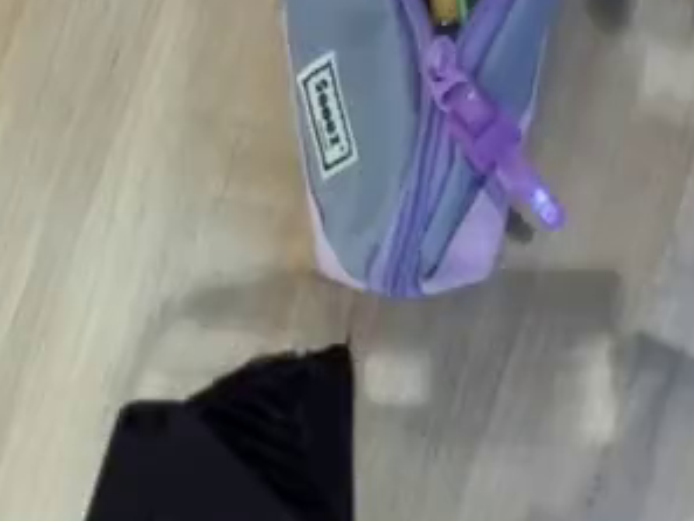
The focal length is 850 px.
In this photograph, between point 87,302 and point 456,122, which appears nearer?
point 456,122

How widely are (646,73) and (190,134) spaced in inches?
7.39

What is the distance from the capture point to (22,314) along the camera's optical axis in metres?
0.352

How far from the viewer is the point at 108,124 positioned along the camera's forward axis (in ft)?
1.178

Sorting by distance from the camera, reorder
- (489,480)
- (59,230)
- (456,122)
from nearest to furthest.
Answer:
(456,122) < (489,480) < (59,230)

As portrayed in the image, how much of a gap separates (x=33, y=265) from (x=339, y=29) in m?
0.164

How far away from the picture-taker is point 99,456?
0.343m

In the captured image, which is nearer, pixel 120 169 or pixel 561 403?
pixel 561 403

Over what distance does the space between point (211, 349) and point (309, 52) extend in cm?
12.4

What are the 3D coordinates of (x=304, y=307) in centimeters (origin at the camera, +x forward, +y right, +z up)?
(34.5, -1.7, -1.9)

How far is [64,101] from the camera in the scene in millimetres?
362

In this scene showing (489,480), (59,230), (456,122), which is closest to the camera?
(456,122)

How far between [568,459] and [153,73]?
23.2 centimetres

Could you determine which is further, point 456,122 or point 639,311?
point 639,311

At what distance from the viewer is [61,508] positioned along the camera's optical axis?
0.341 m

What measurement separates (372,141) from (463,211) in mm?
40

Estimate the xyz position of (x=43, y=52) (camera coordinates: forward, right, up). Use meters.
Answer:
(0.365, -0.128, 0.087)

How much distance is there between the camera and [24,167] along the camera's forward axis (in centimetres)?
35.9

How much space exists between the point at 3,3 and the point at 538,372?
0.891 feet

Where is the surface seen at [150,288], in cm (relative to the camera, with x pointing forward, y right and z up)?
(35.0, -8.0, -1.2)

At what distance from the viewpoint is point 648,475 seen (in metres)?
0.329

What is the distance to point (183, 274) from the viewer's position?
13.77 inches

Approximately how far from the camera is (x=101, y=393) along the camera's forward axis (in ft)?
1.134
